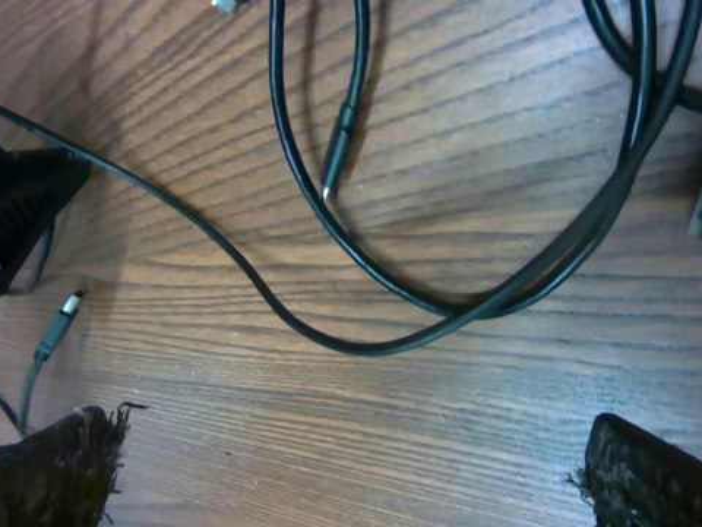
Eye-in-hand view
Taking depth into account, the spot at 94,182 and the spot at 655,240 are 0.260m apart.
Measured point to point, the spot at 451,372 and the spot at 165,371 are 0.176m apart.
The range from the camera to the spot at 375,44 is 0.155m.
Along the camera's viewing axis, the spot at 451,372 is 0.178m out.
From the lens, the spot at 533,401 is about 0.164m away.
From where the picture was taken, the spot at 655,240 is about 0.130m away.
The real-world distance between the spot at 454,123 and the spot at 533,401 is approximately 0.099m.
